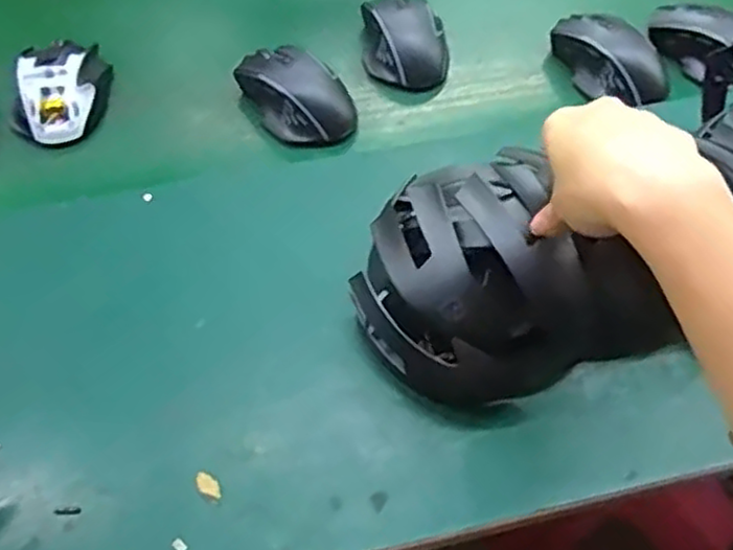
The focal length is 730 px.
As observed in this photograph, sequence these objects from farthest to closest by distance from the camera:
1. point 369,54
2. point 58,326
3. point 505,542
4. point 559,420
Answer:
point 505,542 > point 369,54 > point 58,326 > point 559,420

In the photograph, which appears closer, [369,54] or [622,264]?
[622,264]

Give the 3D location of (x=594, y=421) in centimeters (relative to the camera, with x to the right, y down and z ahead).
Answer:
(13.9, 8.9, 44.6)

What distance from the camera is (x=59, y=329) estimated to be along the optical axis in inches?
19.54

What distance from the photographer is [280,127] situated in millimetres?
603

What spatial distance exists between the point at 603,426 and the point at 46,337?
0.368 m

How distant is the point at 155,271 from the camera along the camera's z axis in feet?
1.717

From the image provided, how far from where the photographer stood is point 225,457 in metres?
0.436

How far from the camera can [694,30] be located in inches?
24.85

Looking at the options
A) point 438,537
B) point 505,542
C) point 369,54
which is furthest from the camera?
point 505,542

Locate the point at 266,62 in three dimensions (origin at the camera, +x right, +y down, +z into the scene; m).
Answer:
(-0.084, -0.179, 0.611)

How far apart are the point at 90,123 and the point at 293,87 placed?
6.80 inches

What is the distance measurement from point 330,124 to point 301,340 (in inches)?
7.78

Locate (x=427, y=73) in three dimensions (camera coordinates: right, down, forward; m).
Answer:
(0.053, -0.176, 0.638)

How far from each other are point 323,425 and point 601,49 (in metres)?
0.405

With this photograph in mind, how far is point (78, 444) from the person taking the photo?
441mm

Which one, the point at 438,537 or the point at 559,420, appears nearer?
the point at 438,537

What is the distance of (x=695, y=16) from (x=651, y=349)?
0.355 metres

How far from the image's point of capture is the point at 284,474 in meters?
0.430

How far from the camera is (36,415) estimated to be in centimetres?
45.4

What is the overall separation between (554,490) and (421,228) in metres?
0.175

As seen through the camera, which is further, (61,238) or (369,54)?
(369,54)

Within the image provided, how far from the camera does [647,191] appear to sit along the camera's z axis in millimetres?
314
